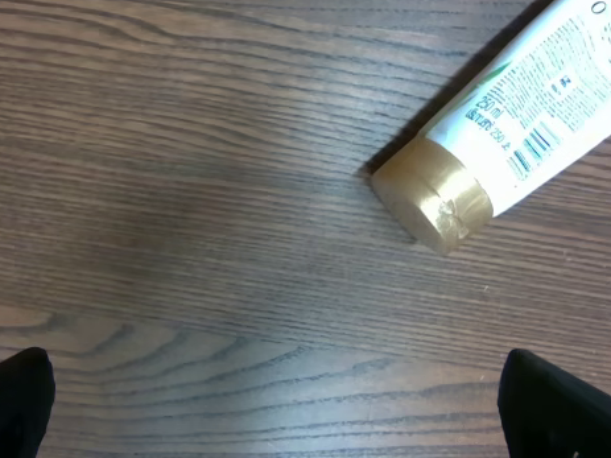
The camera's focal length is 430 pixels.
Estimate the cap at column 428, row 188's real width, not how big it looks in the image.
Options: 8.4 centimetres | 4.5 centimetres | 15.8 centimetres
4.5 centimetres

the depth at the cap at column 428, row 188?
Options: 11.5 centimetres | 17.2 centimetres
17.2 centimetres

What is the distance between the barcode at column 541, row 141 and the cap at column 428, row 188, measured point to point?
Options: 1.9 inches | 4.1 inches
1.9 inches

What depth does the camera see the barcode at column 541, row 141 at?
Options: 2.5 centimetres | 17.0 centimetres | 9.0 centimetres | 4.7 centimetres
17.0 centimetres

